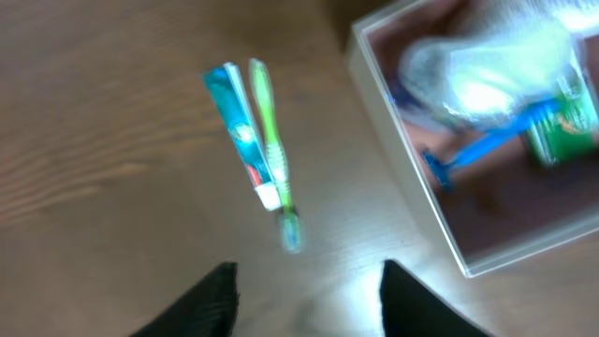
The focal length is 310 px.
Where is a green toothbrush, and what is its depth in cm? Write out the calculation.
Pixel: (292, 235)
Edges: (257, 60), (295, 253)
Span in pixels = sqrt((295 - 257)**2 + (253 - 60)**2) = 197 px
Actual span ~ 19.9 cm
Distance = focal length * actual span / span in pixels = 310 * 19.9 / 197 = 31.3 cm
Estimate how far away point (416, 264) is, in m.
0.310
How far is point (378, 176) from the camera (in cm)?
30.4
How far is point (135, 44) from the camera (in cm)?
30.5
